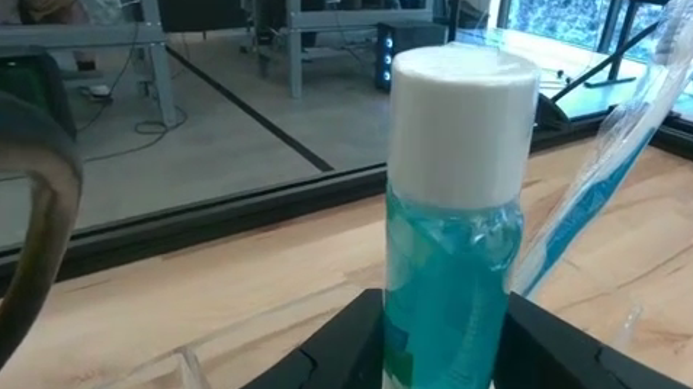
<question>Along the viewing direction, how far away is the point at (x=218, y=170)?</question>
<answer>~2338 mm</answer>
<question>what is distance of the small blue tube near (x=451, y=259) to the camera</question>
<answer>~75 mm</answer>
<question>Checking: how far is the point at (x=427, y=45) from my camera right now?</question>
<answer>~3462 mm</answer>
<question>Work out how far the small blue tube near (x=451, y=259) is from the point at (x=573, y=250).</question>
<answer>~270 mm</answer>
